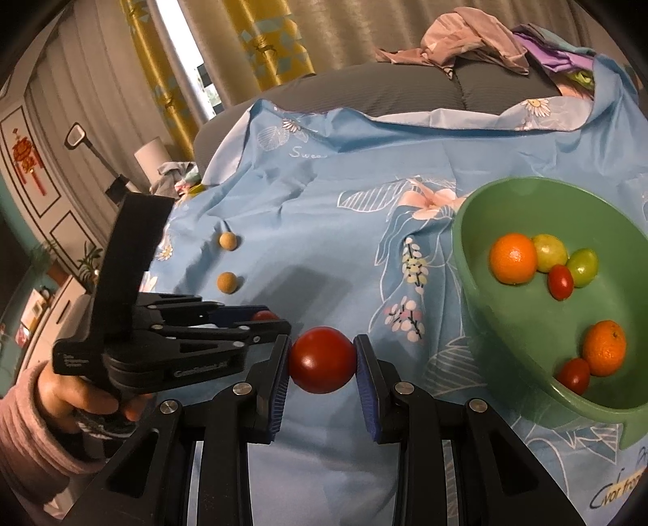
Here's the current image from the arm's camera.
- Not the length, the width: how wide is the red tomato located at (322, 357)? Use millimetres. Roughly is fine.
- 31 mm
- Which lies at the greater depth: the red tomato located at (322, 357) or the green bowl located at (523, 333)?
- the green bowl
